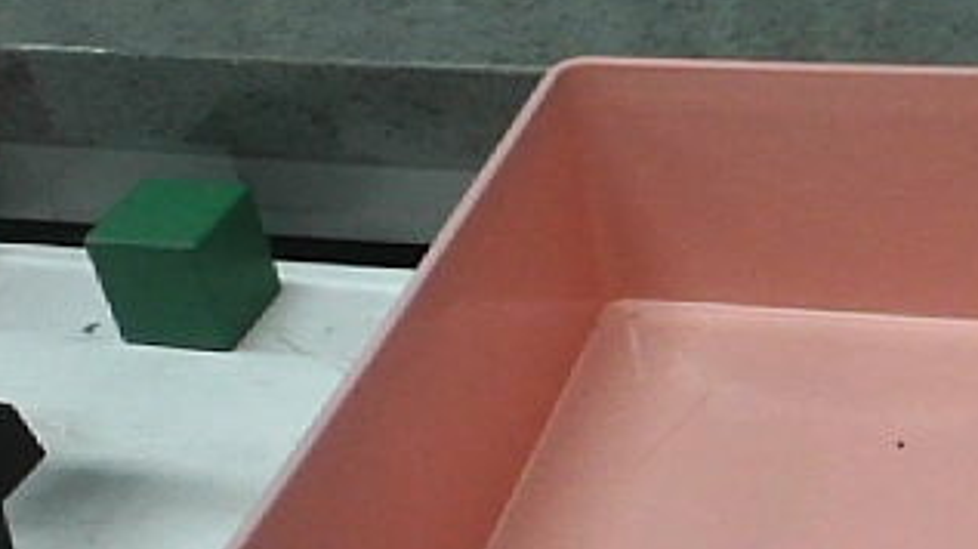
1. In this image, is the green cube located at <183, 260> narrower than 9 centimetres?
Yes.
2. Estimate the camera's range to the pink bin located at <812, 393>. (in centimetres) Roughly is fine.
56 centimetres.
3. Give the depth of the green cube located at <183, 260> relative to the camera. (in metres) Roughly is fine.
0.59 metres.
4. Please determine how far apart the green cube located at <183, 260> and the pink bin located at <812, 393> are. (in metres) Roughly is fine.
0.25 metres.
